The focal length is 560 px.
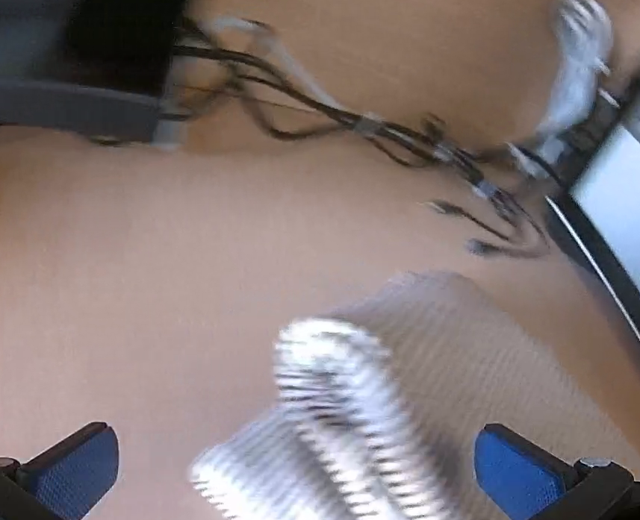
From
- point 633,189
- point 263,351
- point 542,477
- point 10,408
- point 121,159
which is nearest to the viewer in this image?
point 542,477

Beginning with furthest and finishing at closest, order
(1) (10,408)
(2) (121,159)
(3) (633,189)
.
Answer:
(3) (633,189), (2) (121,159), (1) (10,408)

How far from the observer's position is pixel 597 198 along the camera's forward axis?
1.392 ft

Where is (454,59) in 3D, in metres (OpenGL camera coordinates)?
(0.109, 0.164, -0.424)

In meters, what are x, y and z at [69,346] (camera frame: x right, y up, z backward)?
(-0.104, -0.035, -0.215)

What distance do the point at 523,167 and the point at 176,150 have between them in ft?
1.03

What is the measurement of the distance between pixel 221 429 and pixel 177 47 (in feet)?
0.48

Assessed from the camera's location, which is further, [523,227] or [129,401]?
[523,227]

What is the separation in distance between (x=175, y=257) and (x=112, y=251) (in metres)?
0.03

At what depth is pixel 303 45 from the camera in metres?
0.39

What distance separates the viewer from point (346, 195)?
1.222 feet

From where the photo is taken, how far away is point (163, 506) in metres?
0.18

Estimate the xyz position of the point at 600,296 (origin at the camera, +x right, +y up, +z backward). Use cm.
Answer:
(22.9, -2.6, -41.5)

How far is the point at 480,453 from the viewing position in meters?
0.13

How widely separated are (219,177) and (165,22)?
0.554 feet

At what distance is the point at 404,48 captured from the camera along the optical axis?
16.10 inches

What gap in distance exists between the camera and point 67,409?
194 millimetres

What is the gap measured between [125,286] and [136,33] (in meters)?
0.12

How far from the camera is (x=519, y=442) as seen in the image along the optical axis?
0.386ft

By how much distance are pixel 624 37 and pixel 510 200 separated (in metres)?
0.20

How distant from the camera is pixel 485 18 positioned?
0.40m

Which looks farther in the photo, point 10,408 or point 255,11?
point 255,11

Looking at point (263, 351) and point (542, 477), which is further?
point (263, 351)
